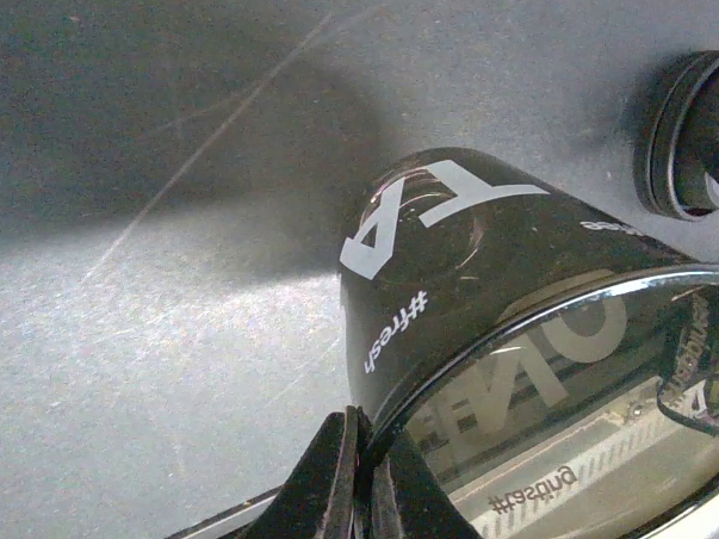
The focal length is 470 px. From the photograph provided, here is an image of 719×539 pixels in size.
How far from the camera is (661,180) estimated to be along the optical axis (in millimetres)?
243

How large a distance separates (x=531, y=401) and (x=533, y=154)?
0.420 feet

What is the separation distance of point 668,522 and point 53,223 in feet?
0.59

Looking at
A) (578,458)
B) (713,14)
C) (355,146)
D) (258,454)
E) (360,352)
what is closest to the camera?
(360,352)

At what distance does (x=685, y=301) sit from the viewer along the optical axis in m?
0.11

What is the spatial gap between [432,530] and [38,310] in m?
0.13

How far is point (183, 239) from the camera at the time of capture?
0.15 meters

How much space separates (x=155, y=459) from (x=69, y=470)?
2.7 centimetres

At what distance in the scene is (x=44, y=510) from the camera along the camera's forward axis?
0.16m

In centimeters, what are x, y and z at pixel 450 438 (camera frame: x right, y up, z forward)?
(2.3, -4.3, 11.9)

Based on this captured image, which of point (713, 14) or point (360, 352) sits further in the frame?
point (713, 14)

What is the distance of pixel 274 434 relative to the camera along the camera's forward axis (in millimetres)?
192

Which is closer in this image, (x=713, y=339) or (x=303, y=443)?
(x=713, y=339)

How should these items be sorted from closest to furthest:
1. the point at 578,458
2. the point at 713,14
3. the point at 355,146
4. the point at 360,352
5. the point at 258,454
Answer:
the point at 360,352 → the point at 578,458 → the point at 355,146 → the point at 258,454 → the point at 713,14

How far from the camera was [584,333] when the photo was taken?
124mm

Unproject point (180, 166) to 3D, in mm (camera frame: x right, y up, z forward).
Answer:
(-55, 31, 143)

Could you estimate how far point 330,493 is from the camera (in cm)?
6.0

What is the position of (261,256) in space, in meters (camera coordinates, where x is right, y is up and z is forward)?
(-0.034, 0.004, 0.165)

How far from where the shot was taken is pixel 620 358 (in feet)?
0.39

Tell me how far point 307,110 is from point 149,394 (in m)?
0.11

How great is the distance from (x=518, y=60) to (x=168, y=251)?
155 millimetres

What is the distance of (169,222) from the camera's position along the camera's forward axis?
0.15 m

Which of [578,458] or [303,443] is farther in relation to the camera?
[303,443]
